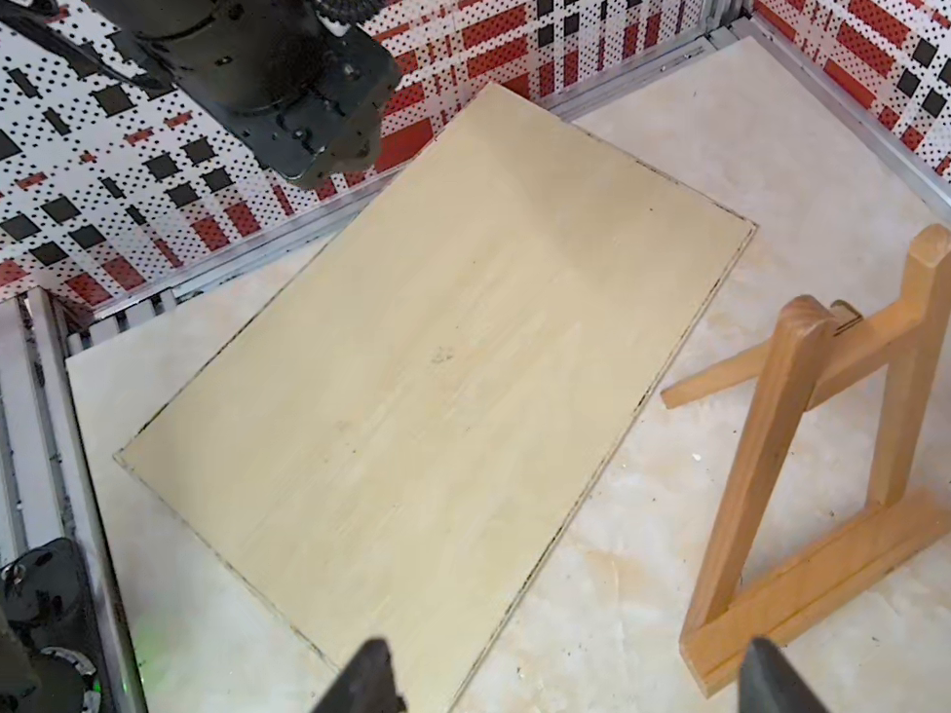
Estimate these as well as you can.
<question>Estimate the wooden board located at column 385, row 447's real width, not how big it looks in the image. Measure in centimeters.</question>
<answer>29.8</answer>
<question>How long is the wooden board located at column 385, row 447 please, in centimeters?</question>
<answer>45.3</answer>
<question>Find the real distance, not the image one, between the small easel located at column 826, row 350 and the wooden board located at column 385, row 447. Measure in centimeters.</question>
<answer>33.9</answer>
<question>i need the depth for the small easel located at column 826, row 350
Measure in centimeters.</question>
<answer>25.8</answer>
